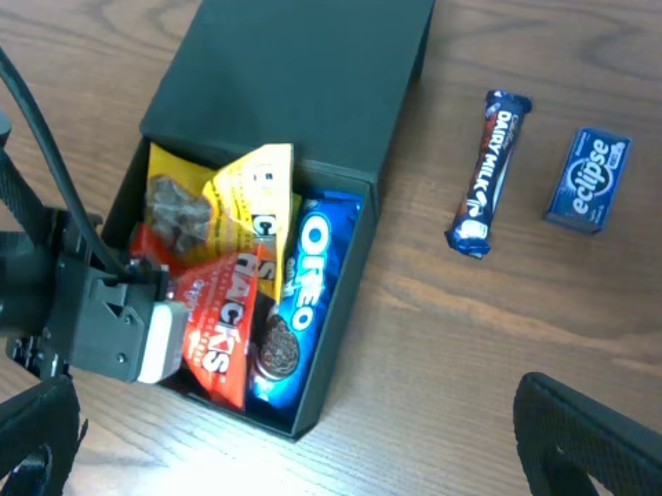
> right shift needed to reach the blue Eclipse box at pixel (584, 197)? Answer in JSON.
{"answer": true}
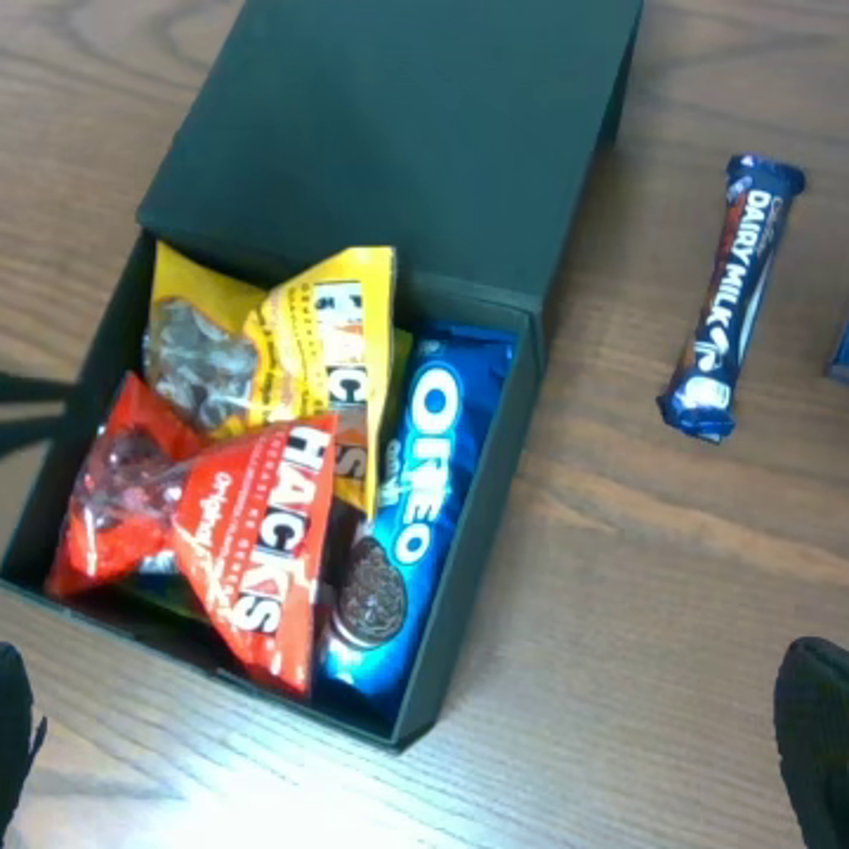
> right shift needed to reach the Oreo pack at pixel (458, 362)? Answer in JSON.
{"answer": true}
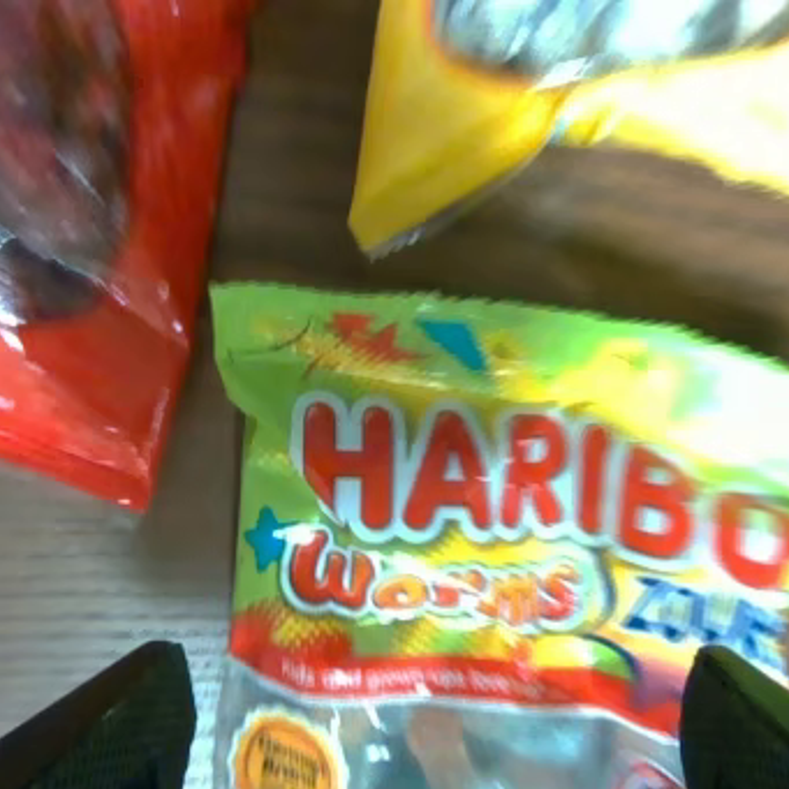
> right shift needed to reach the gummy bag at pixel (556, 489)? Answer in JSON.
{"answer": true}
